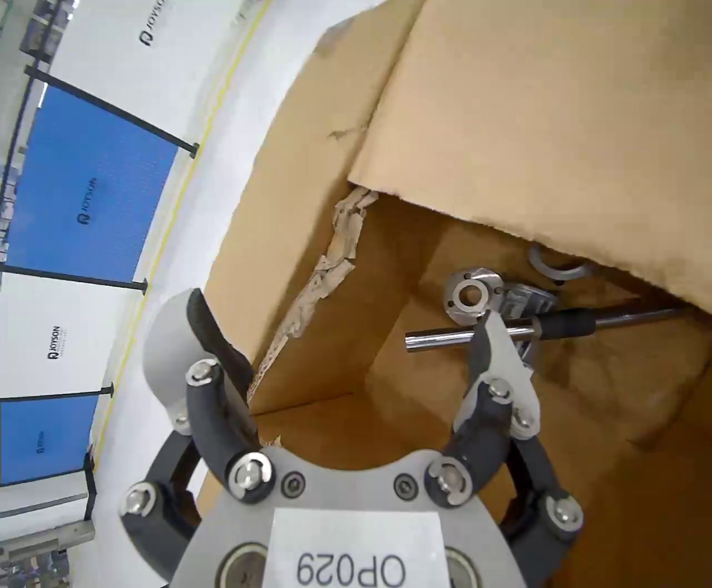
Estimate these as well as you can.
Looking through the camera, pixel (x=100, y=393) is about 2.86 metres away.
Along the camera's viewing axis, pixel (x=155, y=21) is 1.73 metres out.
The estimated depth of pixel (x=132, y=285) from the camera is 2.55 metres.
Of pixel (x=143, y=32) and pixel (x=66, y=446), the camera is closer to pixel (x=143, y=32).
